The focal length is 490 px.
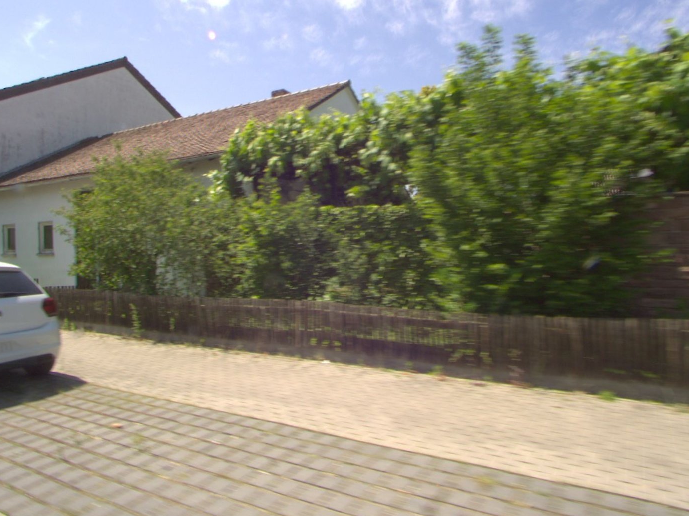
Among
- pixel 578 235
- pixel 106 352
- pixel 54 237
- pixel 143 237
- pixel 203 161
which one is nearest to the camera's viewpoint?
pixel 578 235

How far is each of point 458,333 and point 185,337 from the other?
14.8ft

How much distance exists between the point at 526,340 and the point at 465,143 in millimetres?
2234

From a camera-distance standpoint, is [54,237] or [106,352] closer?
[106,352]

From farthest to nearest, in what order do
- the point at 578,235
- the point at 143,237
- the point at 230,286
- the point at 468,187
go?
the point at 230,286 > the point at 143,237 > the point at 468,187 > the point at 578,235

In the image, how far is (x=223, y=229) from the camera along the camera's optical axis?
8437mm

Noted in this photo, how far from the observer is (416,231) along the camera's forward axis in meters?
7.84

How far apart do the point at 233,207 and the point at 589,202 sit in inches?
234

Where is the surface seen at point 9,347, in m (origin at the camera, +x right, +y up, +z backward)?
(-3.64, -0.93, -5.17)

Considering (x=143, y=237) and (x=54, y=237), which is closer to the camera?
(x=143, y=237)

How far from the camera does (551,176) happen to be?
559 cm

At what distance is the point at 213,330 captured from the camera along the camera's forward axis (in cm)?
762

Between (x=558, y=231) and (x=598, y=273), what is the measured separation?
0.93m

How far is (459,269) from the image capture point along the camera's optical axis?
20.5 feet

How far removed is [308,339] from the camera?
22.2 ft

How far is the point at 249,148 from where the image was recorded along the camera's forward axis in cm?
961

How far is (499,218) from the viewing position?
577cm

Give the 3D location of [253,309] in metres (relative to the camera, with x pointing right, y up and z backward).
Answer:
(-1.34, -0.73, -7.17)

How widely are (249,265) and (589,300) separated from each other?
6.00m

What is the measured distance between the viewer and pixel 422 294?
7.82m

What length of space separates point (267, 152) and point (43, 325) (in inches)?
198

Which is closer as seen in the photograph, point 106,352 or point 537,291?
point 537,291

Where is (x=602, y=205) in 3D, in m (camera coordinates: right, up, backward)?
(2.91, 0.57, -5.69)
